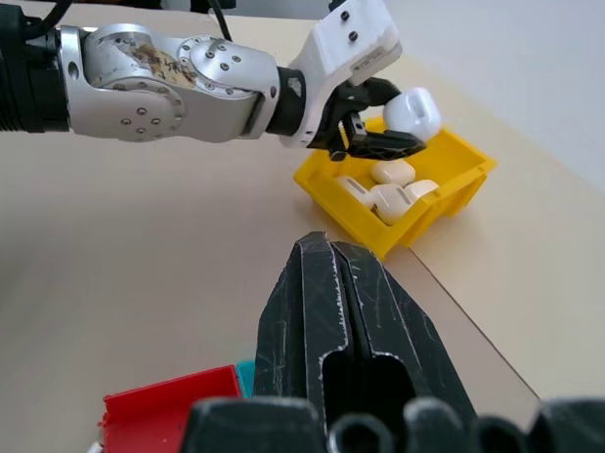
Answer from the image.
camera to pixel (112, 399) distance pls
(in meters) Roughly 0.201 m from the viewpoint.
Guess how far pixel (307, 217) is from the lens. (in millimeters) 383 mm, roughly.
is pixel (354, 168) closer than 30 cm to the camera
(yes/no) No
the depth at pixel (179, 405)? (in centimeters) Its depth is about 22.7 cm.
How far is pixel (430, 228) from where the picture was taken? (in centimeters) Roughly 41.4 cm.
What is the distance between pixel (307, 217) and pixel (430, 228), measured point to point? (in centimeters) About 13.7 cm, straight-line.
